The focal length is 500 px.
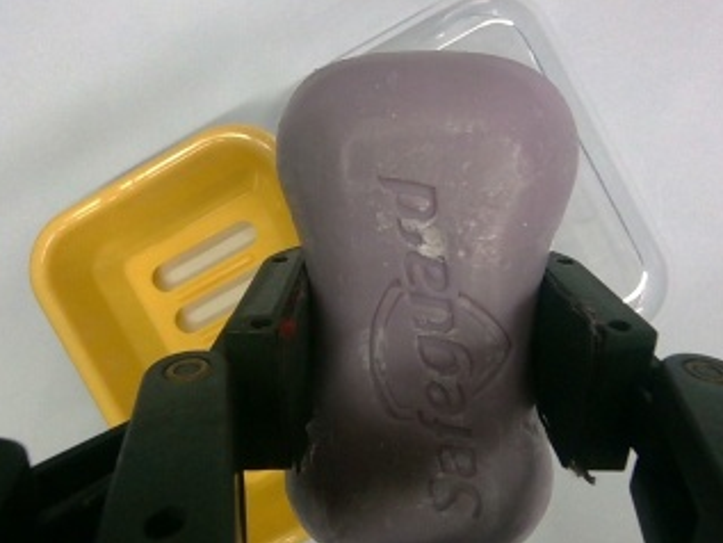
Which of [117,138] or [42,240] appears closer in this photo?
[42,240]

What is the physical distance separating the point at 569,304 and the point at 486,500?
0.107 ft

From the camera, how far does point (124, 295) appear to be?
17.7 cm

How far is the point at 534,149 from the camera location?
0.241 feet

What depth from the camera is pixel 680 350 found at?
18.5 cm

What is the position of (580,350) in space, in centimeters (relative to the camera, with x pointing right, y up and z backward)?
(3.2, -1.2, -7.2)

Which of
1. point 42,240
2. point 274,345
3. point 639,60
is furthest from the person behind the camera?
point 639,60

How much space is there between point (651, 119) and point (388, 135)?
0.153 metres

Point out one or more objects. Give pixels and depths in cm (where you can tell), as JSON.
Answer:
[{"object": "clear plastic lid", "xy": [596, 179]}, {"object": "yellow soap dish", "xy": [133, 295], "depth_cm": 17.8}]

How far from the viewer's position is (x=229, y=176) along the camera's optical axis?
6.62 inches

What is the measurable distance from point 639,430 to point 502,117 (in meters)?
0.050

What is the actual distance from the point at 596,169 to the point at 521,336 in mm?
130

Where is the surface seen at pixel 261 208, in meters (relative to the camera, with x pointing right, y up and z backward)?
(-0.035, 0.022, -0.176)

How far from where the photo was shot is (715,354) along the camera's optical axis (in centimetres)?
18.4

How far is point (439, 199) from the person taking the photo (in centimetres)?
7.4

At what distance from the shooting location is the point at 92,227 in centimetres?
16.0

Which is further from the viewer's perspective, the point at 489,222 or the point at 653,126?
the point at 653,126

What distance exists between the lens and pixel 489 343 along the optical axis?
7.6 cm
